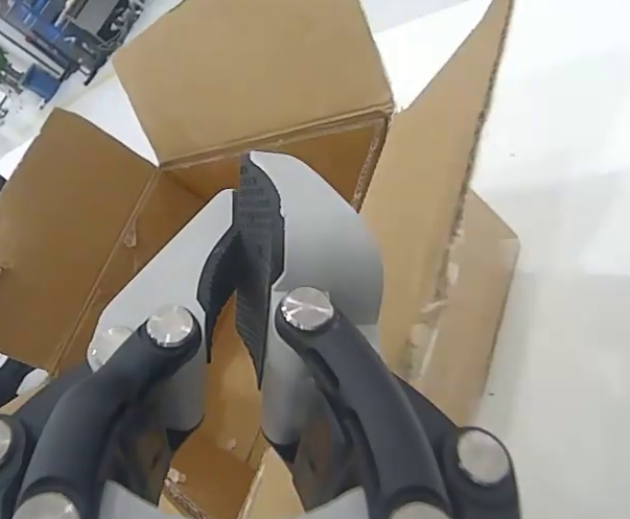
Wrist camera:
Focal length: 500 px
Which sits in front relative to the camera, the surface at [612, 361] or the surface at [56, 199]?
The surface at [612, 361].
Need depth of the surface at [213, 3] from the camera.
318 mm.
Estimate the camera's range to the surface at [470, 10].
531 mm.
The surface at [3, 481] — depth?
64 mm.
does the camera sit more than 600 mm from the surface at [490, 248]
No.
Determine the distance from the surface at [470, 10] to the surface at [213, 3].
331 mm.
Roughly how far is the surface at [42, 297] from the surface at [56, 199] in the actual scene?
91 mm.
